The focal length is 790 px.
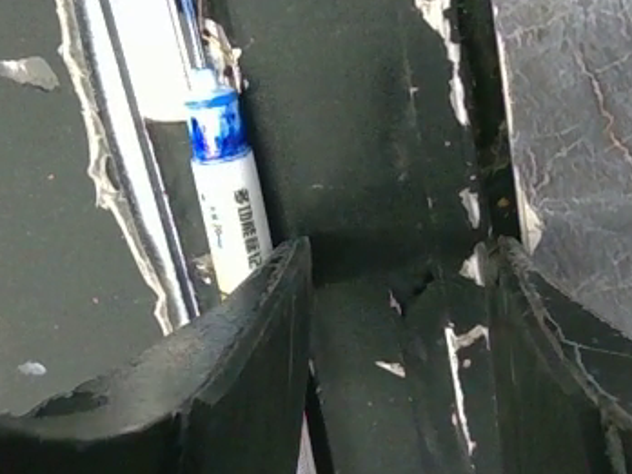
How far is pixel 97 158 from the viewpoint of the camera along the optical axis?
151 mm

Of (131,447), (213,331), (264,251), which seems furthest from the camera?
(264,251)

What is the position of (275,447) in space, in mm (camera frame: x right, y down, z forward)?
(-5, 27, 105)

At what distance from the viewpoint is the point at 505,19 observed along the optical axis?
5.13 inches

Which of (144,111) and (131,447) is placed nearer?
(131,447)

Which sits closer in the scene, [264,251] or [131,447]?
[131,447]

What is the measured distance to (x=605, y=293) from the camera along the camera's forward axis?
148 mm

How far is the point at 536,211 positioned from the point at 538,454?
6.6 cm

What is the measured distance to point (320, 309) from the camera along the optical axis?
0.523ft

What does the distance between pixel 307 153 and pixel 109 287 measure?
0.05 meters

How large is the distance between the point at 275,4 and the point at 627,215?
0.07 m

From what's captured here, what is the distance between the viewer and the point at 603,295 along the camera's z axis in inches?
5.85

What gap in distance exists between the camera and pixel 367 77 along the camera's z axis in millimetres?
139

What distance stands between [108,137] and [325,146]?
0.133 ft

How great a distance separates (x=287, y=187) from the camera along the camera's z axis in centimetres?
15.0

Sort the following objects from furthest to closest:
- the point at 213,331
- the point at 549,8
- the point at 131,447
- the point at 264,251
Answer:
1. the point at 264,251
2. the point at 549,8
3. the point at 213,331
4. the point at 131,447

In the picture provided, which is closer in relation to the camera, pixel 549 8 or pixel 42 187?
pixel 549 8

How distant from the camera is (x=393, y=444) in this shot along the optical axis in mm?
170

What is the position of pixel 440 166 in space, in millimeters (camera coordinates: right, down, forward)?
(23, -13, 143)

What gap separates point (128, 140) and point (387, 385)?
0.233 ft

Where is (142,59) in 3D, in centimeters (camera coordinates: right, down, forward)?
(-3.1, -3.2, 14.4)

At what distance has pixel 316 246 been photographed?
0.15 meters

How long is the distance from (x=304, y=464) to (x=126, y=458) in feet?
0.40
